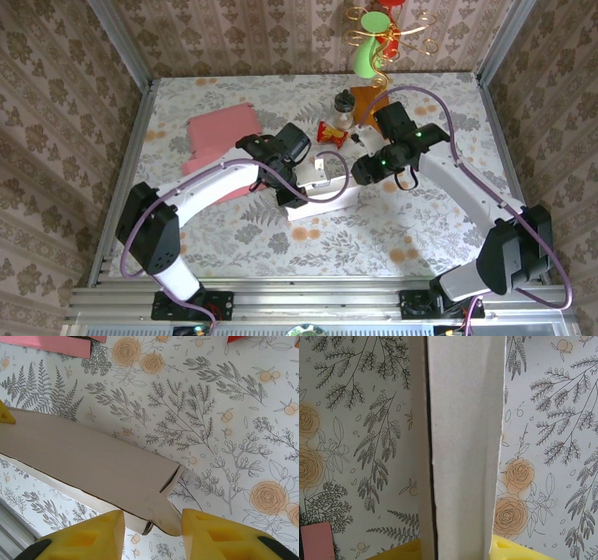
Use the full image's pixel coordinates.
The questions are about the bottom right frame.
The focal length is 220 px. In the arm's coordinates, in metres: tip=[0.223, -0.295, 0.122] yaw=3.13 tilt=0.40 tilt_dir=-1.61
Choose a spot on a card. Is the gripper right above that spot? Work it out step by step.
Card: pixel (464, 446)
Spot straight below the gripper: (457, 547)
Gap right in the image ≈ 0.002 m
Gap up in the image ≈ 0.042 m
Image right, in the arm's axes = (cos(yaw), sin(yaw)) = (cos(3.13), sin(3.13)) = (-1.000, 0.012)
Image up, in the arm's axes = (-sin(yaw), cos(yaw)) = (-0.012, -1.000)
Move = gap right * image right + gap up * image up = 0.002 * (-1.000, 0.012) + 0.042 * (-0.012, -1.000) = (-0.003, -0.042) m
Goal = tip + move = (0.223, -0.295) + (-0.003, -0.042) = (0.220, -0.337) m
Length of the move = sqrt((-0.003)^2 + (-0.042)^2) = 0.042 m
Lined up (within 0.02 m)? 0.042 >= 0.02, so no
